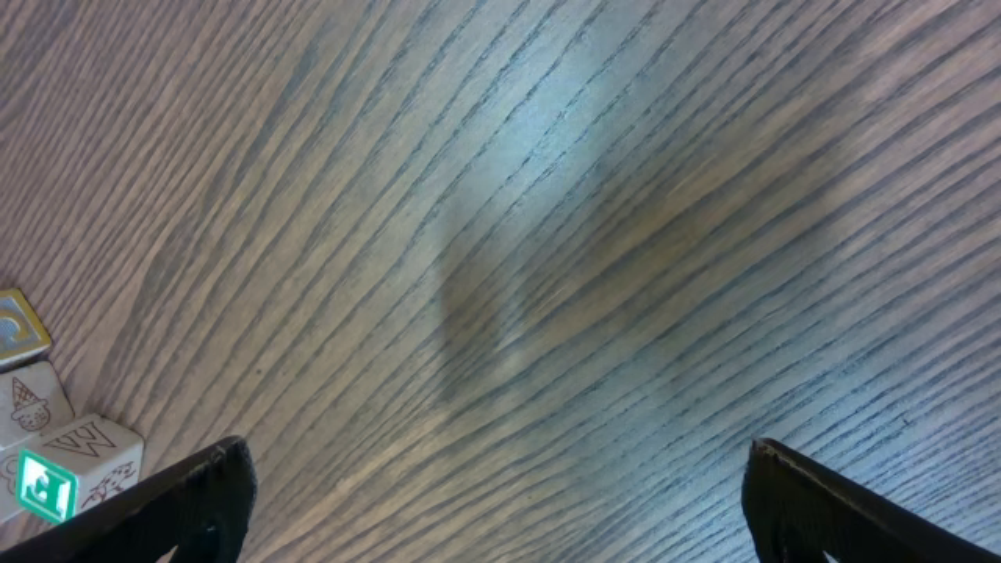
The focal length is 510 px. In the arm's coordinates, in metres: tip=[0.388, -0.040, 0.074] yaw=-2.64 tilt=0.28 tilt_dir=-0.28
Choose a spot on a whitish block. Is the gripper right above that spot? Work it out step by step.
Whitish block: pixel (36, 412)
Where the gripper would land: (546, 326)
Error right in the image ≈ -0.226 m
Error up in the image ≈ -0.054 m
Image right, in the arm's axes = (cos(yaw), sin(yaw)) = (cos(-2.64), sin(-2.64)) = (-0.877, -0.481)
Image up, in the arm's axes = (-sin(yaw), cos(yaw)) = (0.481, -0.877)
Move = error right * image right + error up * image up = -0.226 * (-0.877, -0.481) + (-0.054) * (0.481, -0.877) = (0.172, 0.156) m
Target = tip + move = (0.388, -0.040) + (0.172, 0.156) = (0.560, 0.116) m
Distance to move = sqrt(0.172^2 + 0.156^2) = 0.232 m
Lined up (within 0.02 m)? 0.232 >= 0.02, so no
